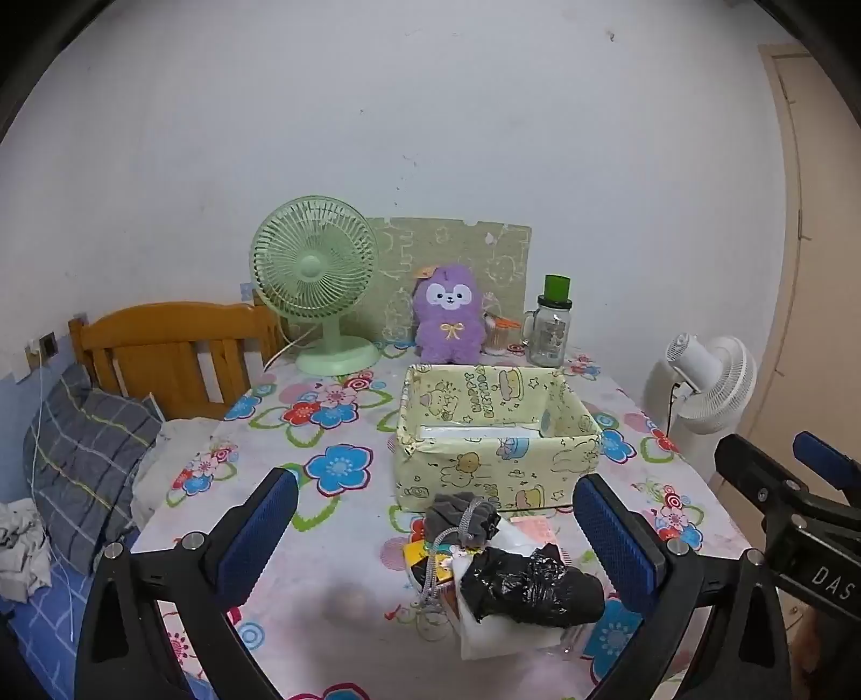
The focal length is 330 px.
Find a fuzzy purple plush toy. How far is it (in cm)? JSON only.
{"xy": [446, 302], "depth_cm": 64.1}
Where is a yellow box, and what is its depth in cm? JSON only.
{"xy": [533, 472], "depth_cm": 29.2}
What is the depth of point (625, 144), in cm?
56.7
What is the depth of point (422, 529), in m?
0.304
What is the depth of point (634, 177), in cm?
60.8
